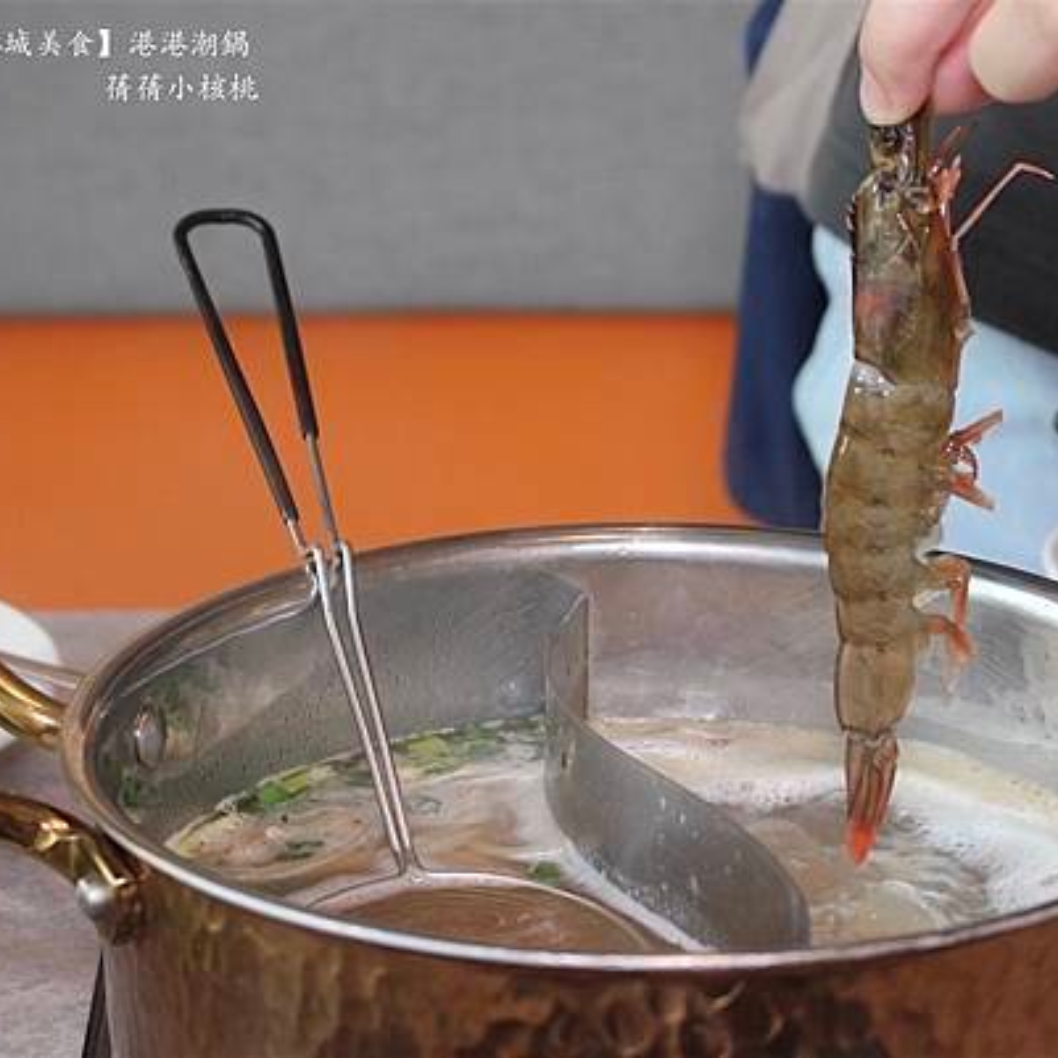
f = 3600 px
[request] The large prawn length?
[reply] 19.4 centimetres
